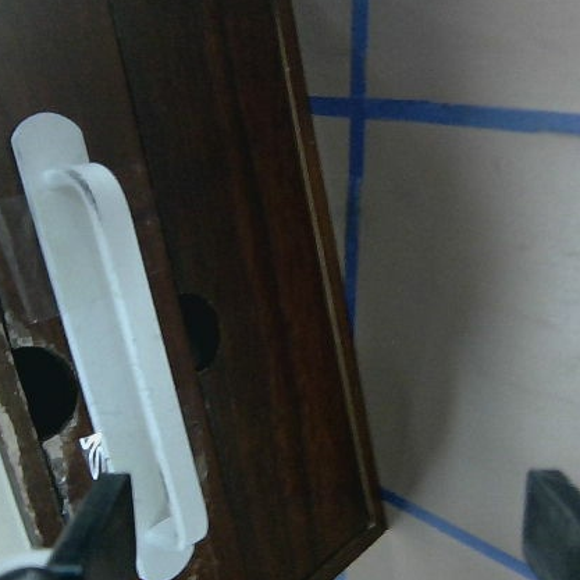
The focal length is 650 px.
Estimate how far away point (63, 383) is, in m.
0.263
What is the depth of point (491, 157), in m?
0.298
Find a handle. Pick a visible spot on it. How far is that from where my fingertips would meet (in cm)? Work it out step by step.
Where the fingertips would meet: at (328, 481), depth ≈ 15.9 cm
Handle: at (77, 199), depth ≈ 24.3 cm
Ahead = object depth − fingertip depth = 24.3 − 15.9 = 8.4 cm
Right of the fingertips ≈ -8.8 cm
Down from the fingertips ≈ -8.5 cm
Total distance = √(ahead² + right² + down²) = √(8.4² + (-8.8)² + (-8.5)²) = 14.8 cm
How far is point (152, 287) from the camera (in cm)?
28.9
